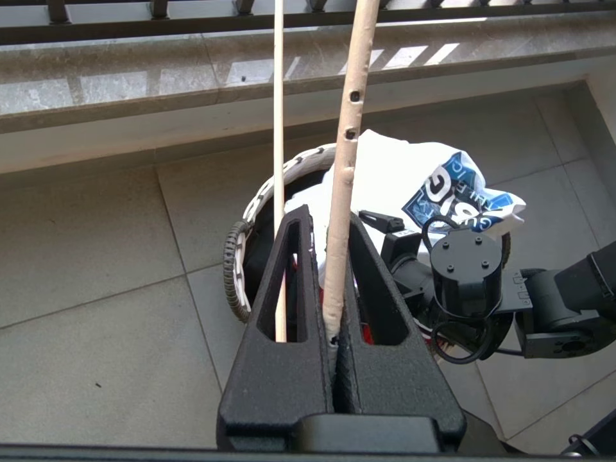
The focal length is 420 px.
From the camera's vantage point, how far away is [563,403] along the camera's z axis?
115.7cm

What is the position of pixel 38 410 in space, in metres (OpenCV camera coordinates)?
(-0.470, 0.314, 0.694)

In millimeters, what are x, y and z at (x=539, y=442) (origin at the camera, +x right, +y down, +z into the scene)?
(591, 543, 1098)

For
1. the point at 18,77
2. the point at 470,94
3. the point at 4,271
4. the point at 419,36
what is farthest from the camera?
the point at 470,94

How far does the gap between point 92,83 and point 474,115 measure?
3.464 ft

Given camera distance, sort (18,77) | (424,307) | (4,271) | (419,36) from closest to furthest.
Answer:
(424,307) → (18,77) → (4,271) → (419,36)

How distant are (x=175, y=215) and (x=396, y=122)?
2.095 ft

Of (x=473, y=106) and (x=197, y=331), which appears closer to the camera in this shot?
(x=197, y=331)

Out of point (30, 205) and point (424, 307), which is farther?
point (30, 205)

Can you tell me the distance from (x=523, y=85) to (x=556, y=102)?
0.877 ft

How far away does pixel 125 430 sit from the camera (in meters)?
0.74

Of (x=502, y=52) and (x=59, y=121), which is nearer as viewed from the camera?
(x=59, y=121)

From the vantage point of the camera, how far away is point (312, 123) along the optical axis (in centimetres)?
96.9

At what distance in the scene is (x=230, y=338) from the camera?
2.795 ft

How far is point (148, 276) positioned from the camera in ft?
2.68

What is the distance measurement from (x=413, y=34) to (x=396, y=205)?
478mm

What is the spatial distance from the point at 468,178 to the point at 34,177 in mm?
745

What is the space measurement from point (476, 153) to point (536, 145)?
25.6 centimetres

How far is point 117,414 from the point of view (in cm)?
74.0

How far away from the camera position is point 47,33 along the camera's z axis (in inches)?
20.83

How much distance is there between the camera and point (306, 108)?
34.20 inches

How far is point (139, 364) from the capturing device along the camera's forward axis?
0.77m

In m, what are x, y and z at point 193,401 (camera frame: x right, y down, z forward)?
(-0.223, 0.331, 0.797)
